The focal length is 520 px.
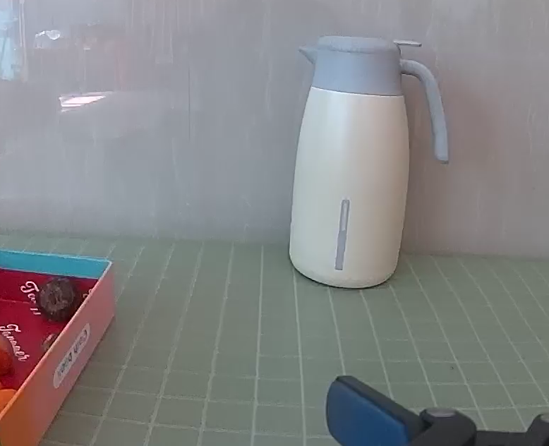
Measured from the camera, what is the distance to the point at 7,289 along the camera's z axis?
0.474 m

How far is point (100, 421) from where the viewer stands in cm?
34.1

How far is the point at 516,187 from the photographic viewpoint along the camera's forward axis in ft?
2.159

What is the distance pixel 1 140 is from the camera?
644 mm

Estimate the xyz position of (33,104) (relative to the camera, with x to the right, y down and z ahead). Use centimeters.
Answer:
(-31.1, -16.3, 63.0)

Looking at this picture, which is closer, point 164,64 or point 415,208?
point 164,64

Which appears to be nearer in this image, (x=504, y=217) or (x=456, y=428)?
(x=456, y=428)

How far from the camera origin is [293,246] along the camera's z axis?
59.3cm

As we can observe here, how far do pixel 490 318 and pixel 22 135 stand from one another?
0.620 meters

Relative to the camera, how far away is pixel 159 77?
24.50 inches

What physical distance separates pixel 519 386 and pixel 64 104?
61.1 cm

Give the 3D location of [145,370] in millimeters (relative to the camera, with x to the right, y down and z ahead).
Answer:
(-103, 121, 406)

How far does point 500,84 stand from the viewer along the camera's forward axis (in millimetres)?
618

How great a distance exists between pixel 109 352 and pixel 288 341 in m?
0.159

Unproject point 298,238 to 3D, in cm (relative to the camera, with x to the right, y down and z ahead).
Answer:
(2.7, 1.7, 58.3)

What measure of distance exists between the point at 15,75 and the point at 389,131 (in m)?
0.477

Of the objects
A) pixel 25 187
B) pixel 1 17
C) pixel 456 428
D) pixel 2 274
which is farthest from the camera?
pixel 25 187

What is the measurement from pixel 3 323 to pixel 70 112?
312 mm

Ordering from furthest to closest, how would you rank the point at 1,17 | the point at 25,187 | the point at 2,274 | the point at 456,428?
the point at 25,187, the point at 1,17, the point at 2,274, the point at 456,428

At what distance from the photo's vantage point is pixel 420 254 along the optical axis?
664 millimetres

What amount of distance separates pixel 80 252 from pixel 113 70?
9.18 inches

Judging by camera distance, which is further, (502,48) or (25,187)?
(25,187)

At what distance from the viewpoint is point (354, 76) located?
20.01 inches
